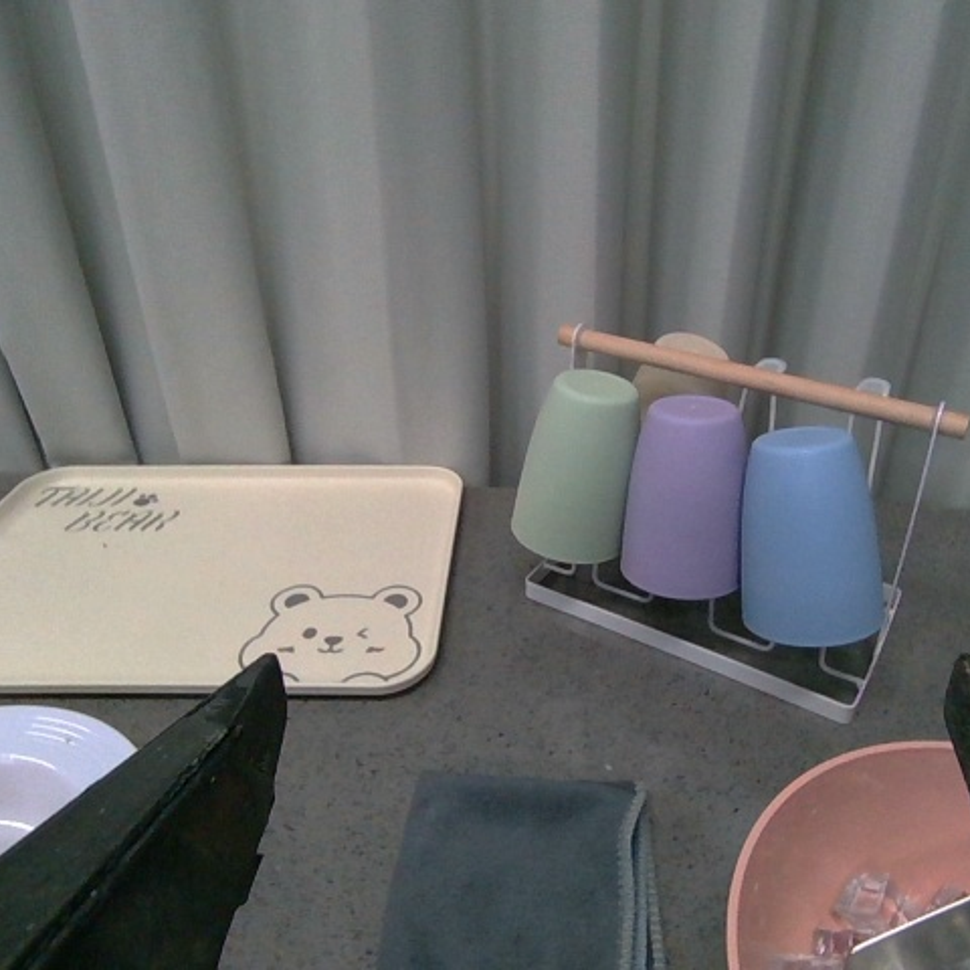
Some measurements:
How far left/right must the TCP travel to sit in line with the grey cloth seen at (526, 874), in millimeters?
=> 12mm to the left
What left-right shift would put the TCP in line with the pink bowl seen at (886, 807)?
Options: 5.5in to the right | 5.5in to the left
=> 5.5in to the right
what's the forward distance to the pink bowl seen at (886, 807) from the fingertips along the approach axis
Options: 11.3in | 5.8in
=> 5.8in
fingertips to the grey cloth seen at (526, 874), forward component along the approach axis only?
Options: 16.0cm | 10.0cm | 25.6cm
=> 16.0cm
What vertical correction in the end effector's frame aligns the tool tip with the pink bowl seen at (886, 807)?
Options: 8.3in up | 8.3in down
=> 8.3in down
